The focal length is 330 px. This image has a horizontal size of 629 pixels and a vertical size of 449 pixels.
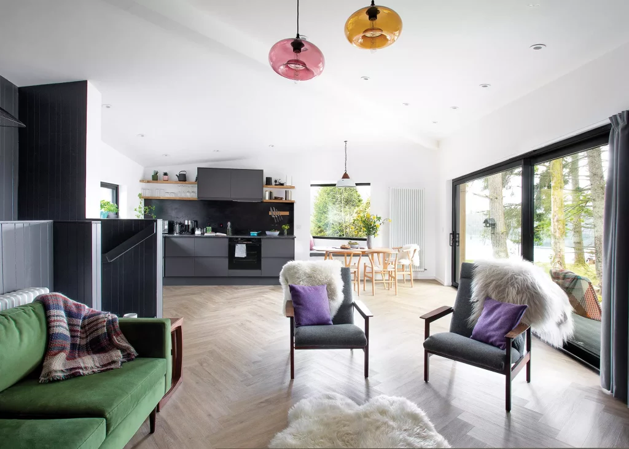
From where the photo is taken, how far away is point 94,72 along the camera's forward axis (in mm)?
3594

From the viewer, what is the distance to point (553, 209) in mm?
3627

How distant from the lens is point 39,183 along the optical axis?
12.5 ft

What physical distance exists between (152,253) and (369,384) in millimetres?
2706

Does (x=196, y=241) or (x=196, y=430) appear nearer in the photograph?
(x=196, y=430)

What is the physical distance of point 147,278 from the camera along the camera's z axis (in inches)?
150

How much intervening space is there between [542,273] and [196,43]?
3.81 m

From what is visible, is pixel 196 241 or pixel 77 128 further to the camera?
pixel 196 241

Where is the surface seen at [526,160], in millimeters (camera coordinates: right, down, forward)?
(2583, -787, 4078)

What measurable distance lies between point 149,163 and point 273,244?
3.21m

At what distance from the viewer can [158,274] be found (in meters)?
3.80

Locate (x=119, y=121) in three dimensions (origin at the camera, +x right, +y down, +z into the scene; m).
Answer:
(-2.89, -1.53, 4.95)

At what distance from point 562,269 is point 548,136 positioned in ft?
4.65

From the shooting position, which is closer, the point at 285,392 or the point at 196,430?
the point at 196,430

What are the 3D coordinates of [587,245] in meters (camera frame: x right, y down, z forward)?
(2.62, 0.20, 3.20)

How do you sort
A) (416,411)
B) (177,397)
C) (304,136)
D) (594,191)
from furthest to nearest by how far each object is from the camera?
(304,136)
(594,191)
(177,397)
(416,411)

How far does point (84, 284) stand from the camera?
3.08 meters

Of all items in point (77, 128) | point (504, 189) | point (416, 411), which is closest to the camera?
point (416, 411)

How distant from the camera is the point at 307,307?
10.1ft

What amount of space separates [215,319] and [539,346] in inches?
152

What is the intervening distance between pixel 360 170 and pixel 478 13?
4.82 m

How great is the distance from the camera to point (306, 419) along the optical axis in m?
1.81

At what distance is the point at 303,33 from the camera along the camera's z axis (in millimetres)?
3074
